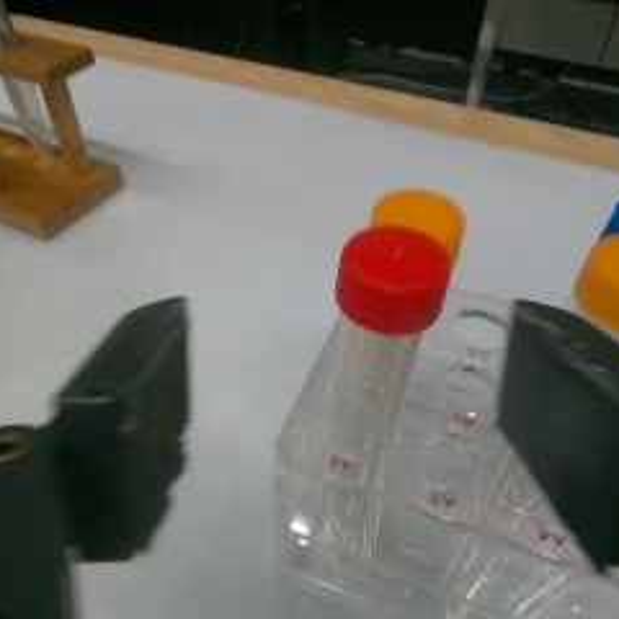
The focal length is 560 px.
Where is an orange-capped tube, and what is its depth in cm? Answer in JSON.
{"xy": [413, 210], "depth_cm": 12.5}
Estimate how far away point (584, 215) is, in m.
0.331
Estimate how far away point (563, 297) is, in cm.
28.0
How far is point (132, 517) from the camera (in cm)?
6.8
